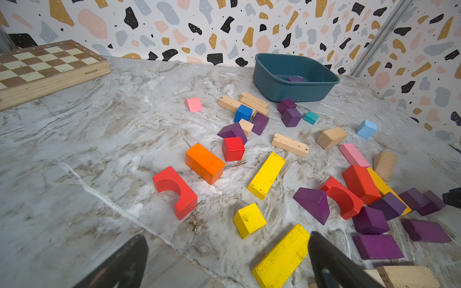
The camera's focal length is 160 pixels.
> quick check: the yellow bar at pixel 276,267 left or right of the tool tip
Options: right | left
right
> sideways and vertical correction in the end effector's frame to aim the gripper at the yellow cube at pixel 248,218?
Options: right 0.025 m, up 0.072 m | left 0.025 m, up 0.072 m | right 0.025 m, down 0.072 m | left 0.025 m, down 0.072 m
right 0.025 m, down 0.072 m
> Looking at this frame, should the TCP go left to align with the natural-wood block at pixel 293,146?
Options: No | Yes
No
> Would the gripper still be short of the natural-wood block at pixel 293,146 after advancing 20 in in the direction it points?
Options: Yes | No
No
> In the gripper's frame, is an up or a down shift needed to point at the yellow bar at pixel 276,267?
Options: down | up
down
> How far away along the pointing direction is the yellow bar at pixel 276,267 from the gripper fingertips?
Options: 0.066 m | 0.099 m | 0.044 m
0.044 m
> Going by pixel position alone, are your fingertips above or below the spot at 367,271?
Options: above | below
above
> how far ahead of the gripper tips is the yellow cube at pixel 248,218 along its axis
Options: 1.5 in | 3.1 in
3.1 in
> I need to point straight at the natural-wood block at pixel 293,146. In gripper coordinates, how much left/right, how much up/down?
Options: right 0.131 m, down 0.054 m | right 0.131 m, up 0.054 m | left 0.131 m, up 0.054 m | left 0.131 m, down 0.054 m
right 0.131 m, down 0.054 m
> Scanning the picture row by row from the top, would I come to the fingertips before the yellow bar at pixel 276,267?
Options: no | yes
yes
